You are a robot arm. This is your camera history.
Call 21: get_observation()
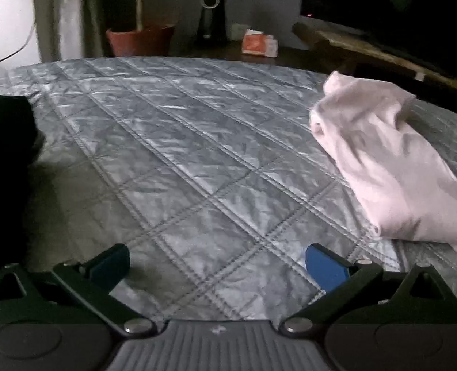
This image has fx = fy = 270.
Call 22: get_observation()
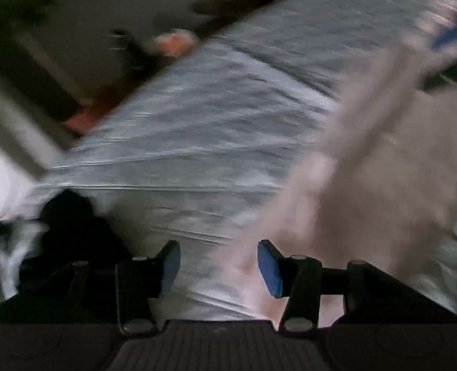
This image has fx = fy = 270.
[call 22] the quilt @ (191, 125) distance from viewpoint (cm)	34.9
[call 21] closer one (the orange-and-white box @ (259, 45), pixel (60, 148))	pixel (60, 148)
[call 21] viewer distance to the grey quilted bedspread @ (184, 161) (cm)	25.3
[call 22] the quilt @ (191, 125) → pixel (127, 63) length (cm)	98.6
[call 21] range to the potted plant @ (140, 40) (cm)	88.9
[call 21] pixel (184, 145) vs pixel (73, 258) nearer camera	pixel (73, 258)
